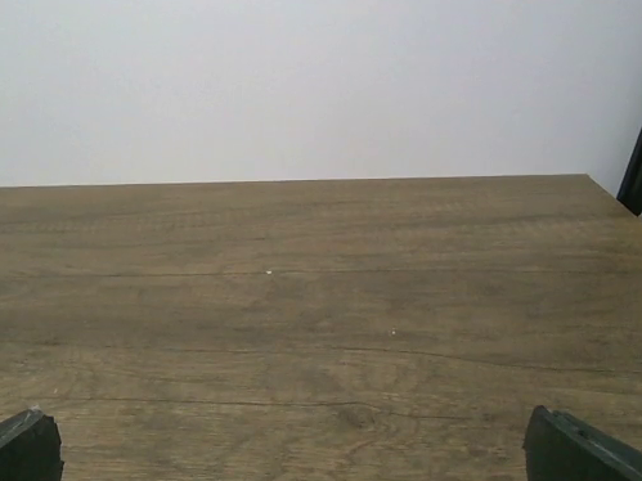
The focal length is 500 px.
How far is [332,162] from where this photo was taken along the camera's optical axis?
0.505m

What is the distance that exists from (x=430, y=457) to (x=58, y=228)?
0.355 m

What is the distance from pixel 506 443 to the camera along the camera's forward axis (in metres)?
0.237

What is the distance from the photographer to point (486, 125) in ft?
1.608

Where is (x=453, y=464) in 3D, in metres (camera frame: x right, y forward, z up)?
(0.059, 0.225, -0.101)

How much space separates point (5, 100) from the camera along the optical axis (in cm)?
46.3

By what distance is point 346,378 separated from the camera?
0.271 m

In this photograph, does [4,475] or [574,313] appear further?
[574,313]

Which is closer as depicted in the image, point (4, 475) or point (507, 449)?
point (4, 475)

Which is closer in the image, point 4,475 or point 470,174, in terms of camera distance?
point 4,475

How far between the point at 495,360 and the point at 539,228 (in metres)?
0.174

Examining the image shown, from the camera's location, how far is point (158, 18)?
0.433 m

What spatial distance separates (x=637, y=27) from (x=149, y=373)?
0.478 metres

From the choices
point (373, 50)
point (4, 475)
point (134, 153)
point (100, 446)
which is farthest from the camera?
point (134, 153)

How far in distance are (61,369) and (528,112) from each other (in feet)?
1.459

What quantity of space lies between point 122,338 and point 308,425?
130 mm

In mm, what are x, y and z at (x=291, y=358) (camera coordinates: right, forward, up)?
(-17, 284, -67)

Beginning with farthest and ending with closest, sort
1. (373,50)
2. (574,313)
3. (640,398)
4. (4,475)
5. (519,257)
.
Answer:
(373,50) → (519,257) → (574,313) → (640,398) → (4,475)

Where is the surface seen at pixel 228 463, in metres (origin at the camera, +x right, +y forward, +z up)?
(-0.042, 0.223, -0.102)

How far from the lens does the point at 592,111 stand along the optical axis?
486 millimetres

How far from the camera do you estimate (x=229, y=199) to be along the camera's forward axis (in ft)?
1.529

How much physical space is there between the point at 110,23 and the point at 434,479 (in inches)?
17.07

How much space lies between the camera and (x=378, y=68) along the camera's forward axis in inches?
18.15
